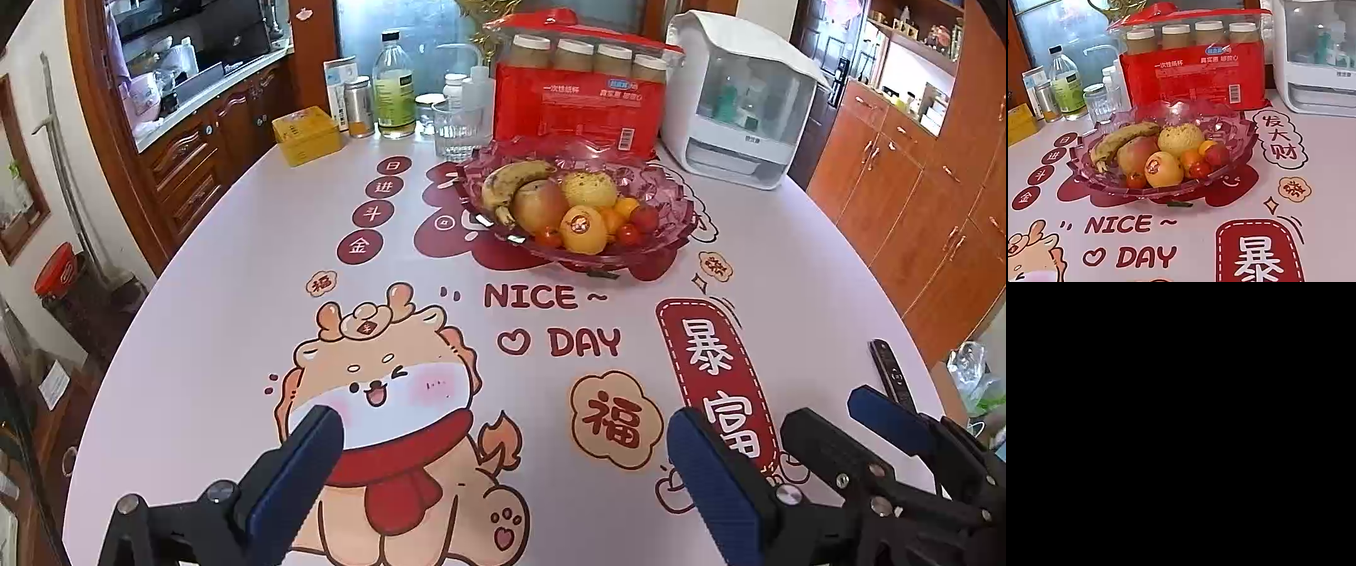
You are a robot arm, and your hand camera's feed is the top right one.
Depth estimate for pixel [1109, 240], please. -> 35.9 centimeters
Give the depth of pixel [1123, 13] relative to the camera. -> 73.0 centimeters
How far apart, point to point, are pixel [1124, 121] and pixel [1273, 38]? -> 39.7 centimeters
